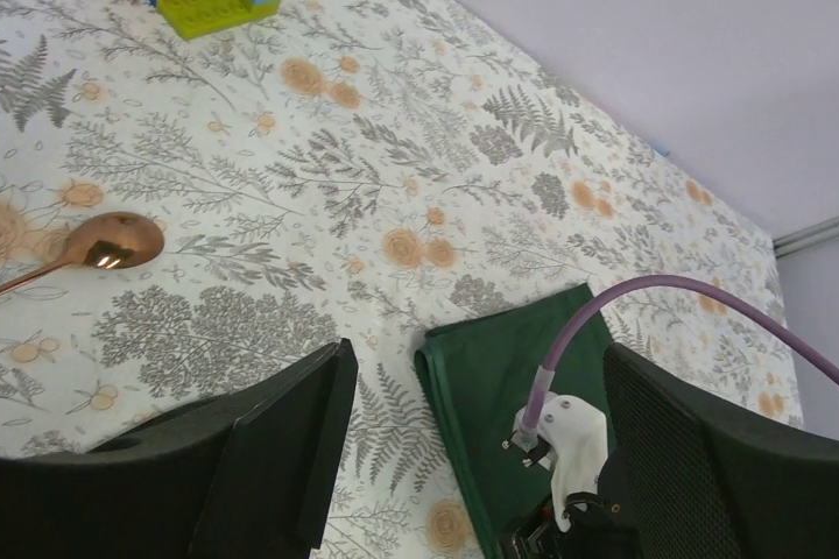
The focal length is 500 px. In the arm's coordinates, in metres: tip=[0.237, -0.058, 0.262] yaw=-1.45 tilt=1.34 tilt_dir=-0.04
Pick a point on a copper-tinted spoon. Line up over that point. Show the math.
Copper-tinted spoon: pixel (115, 241)
Going straight down, the gripper lands at: (265, 434)
Gap right in the image: about -0.114 m
Gap up in the image: about 0.113 m
Image right, in the arm's axes = (cos(yaw), sin(yaw)) = (cos(-1.45), sin(-1.45)) = (0.121, -0.993)
Image up, in the arm's axes = (-sin(yaw), cos(yaw)) = (0.993, 0.121)
Move = gap right * image right + gap up * image up = -0.114 * (0.121, -0.993) + 0.113 * (0.993, 0.121) = (0.098, 0.127) m
Goal = tip + move = (0.237, -0.058) + (0.098, 0.127) = (0.335, 0.069) m
Distance to move = sqrt(0.098^2 + 0.127^2) = 0.160 m
Lined up already (within 0.02 m)? 0.160 >= 0.02, so no
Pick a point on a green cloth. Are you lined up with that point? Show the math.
Green cloth: pixel (479, 358)
Going straight down, the gripper lands at: (265, 434)
Gap right in the image: about 0.172 m
Gap up in the image: about 0.081 m
Image right, in the arm's axes = (cos(yaw), sin(yaw)) = (cos(-1.45), sin(-1.45)) = (0.121, -0.993)
Image up, in the arm's axes = (-sin(yaw), cos(yaw)) = (0.993, 0.121)
Move = gap right * image right + gap up * image up = 0.172 * (0.121, -0.993) + 0.081 * (0.993, 0.121) = (0.101, -0.161) m
Goal = tip + move = (0.237, -0.058) + (0.101, -0.161) = (0.338, -0.219) m
Distance to move = sqrt(0.101^2 + (-0.161)^2) = 0.190 m
Lined up (within 0.02 m)? 0.190 >= 0.02, so no
